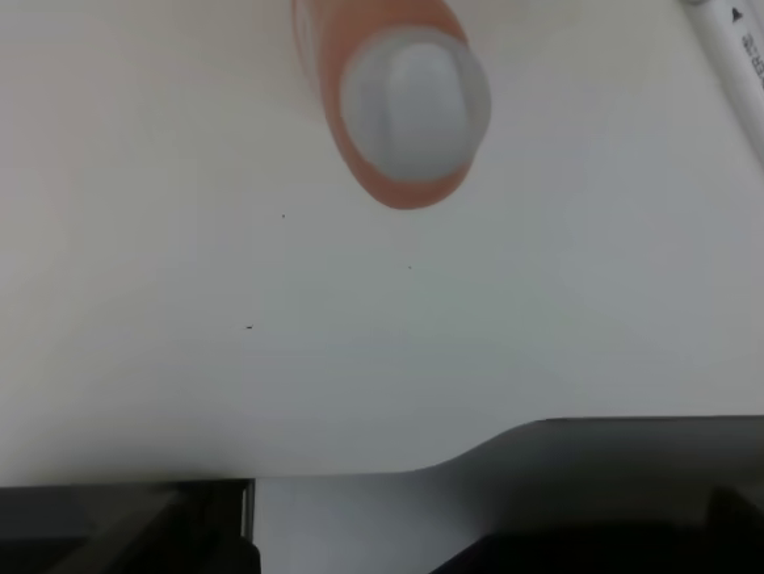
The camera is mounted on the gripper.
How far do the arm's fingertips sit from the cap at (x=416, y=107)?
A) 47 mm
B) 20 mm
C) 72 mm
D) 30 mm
C) 72 mm
